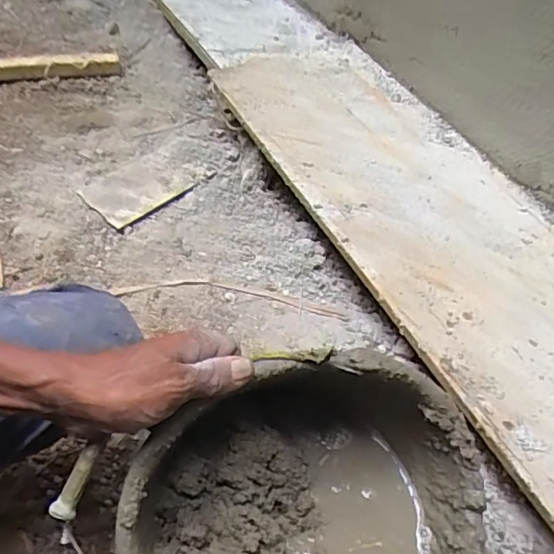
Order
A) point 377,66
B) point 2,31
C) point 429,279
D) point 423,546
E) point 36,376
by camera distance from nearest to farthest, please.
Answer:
point 36,376, point 423,546, point 429,279, point 377,66, point 2,31

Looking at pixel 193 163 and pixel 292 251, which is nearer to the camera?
pixel 292 251

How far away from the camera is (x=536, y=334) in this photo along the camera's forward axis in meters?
0.723

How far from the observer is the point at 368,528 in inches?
19.80

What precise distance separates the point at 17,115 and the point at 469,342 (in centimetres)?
105.4

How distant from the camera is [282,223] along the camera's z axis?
96.2 centimetres

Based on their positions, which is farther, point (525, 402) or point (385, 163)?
point (385, 163)

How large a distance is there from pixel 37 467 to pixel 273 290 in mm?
401

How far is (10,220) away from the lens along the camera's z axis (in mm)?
946

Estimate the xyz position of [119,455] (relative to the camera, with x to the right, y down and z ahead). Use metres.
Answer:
(-0.193, 0.220, 0.664)

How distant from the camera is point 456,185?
2.992 ft

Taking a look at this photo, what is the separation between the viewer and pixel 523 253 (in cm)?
82.8

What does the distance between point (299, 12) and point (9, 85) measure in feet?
2.346

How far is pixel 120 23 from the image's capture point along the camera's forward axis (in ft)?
4.824

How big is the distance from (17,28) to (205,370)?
1.434 metres

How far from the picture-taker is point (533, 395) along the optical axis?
664 mm

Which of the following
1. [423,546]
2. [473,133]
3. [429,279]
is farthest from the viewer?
[473,133]

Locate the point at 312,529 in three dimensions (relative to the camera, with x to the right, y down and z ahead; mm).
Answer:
(33, 232, 497)

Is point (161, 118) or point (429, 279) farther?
point (161, 118)

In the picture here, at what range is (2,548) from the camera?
598 mm

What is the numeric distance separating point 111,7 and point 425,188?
106.9 centimetres

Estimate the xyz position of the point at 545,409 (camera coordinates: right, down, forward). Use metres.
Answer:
(0.324, 0.160, 0.652)

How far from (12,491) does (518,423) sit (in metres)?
0.599
